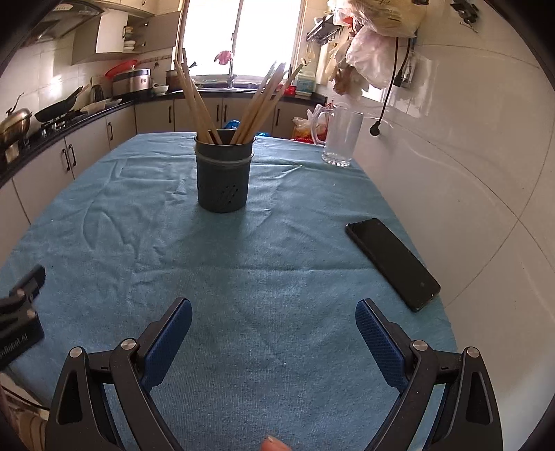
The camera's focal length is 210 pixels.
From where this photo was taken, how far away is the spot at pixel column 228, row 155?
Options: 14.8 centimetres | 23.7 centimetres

23.7 centimetres

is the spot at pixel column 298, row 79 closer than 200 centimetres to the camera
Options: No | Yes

Yes

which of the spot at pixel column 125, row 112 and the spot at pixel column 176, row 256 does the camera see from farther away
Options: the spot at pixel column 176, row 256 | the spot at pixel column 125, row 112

the spot at pixel column 125, row 112

